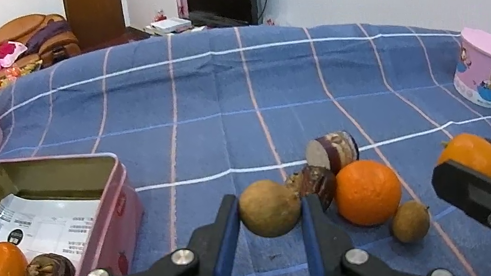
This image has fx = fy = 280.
**Question:** Would cropping away the right half of this picture keep the pink cartoon cup in view?
a) no
b) yes
**Answer:** a)

**Question:** If the image were flipped top-to-bottom, would the small brown fruit at pixel <268, 207> lie to the right or left of the pink cartoon cup?
a) left
b) right
**Answer:** a)

**Question:** Which wording, closer to or farther from, turns 'the small brown fruit at pixel <268, 207> is ___ the lens than the pink cartoon cup' into a correct statement?
a) farther from
b) closer to
**Answer:** b)

**Question:** Which would a tape measure from the camera show a smaller reading for, the pink cartoon cup or the small brown fruit at pixel <268, 207>?
a) the small brown fruit
b) the pink cartoon cup
**Answer:** a)

**Question:** To drag a selection box from the center of the small brown fruit at pixel <268, 207> to the center of the pink cartoon cup in top-origin pixel coordinates, would the y displacement be negative or positive?
a) positive
b) negative
**Answer:** b)

